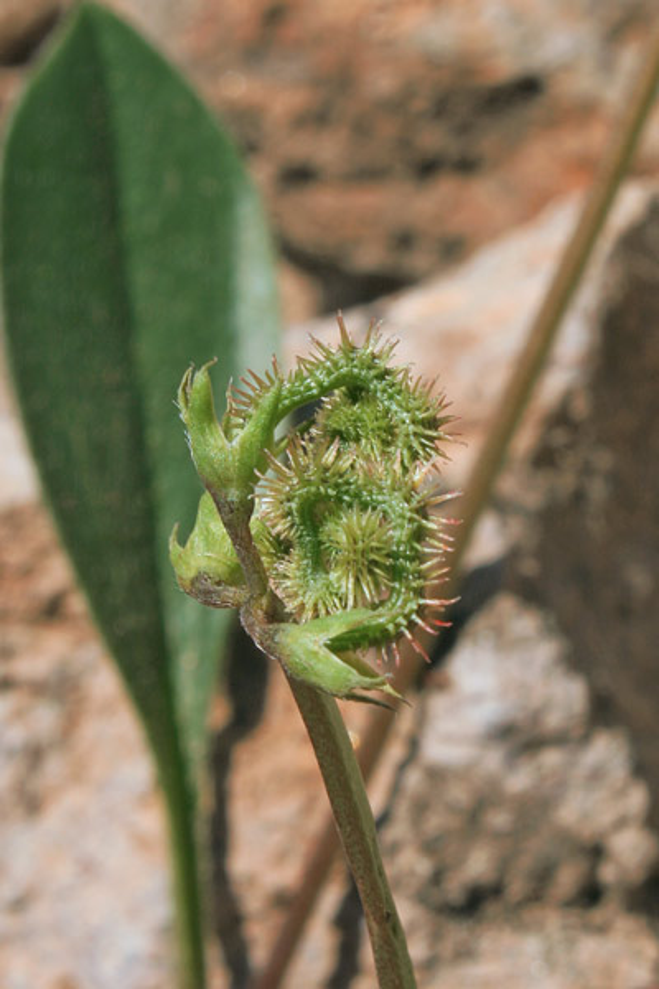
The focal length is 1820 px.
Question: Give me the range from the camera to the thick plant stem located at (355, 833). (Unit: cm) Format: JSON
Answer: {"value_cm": 9.3}

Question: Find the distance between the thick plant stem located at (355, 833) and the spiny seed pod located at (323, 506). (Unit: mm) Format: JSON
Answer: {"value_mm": 17}

